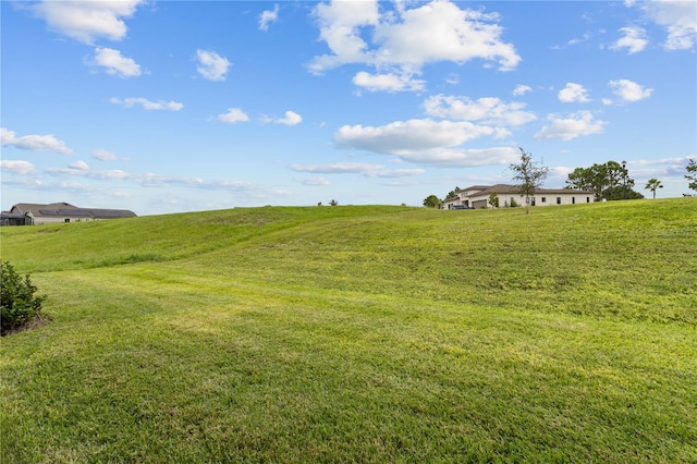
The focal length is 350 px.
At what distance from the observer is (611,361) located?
409 centimetres

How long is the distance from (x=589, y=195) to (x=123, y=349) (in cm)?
6678

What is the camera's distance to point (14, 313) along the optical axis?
17.5 feet

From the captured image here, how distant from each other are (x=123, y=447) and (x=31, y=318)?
439cm

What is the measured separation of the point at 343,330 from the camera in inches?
209

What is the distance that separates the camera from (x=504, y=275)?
9.20 m

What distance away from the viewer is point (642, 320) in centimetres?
588

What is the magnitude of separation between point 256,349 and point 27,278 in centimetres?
440

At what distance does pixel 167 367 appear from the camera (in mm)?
4020

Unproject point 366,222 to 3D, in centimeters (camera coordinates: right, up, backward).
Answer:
(118, 61, -2330)

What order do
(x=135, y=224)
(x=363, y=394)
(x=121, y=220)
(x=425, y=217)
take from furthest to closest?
(x=121, y=220) > (x=135, y=224) > (x=425, y=217) > (x=363, y=394)

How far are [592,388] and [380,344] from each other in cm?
232

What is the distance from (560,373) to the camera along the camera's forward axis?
3770 mm

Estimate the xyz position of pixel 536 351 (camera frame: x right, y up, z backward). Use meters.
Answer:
(2.32, -1.48, -4.39)

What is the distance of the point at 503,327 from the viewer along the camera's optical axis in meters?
5.43

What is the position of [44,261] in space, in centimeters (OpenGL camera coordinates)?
(-1541, -152, -1795)

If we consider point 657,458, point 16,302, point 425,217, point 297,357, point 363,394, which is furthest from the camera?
point 425,217

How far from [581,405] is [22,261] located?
24681 millimetres

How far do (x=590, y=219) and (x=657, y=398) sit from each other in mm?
13855

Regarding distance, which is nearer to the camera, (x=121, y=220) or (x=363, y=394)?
(x=363, y=394)

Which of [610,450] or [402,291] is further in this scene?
[402,291]

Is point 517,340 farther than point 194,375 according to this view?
Yes

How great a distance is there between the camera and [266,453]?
2.65m
